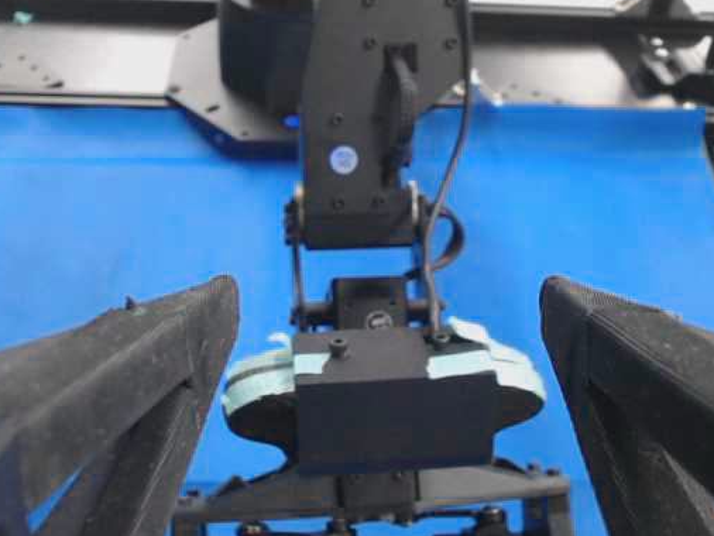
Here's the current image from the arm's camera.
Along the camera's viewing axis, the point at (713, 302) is 56.2cm out.
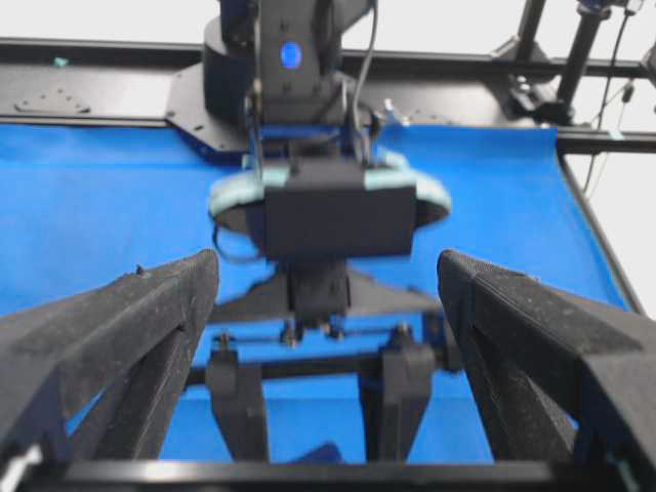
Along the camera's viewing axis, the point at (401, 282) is 54.2cm out.
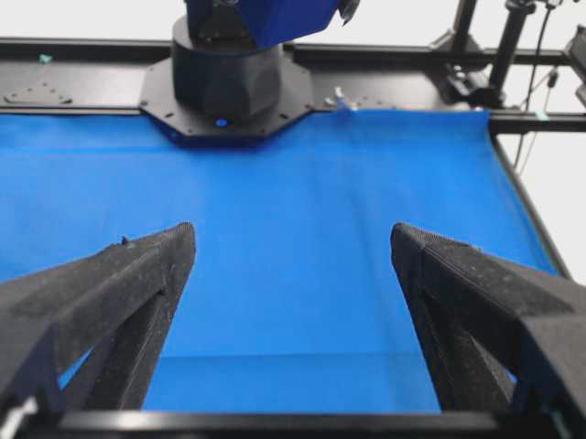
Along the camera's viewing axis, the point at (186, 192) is 58.8cm out.
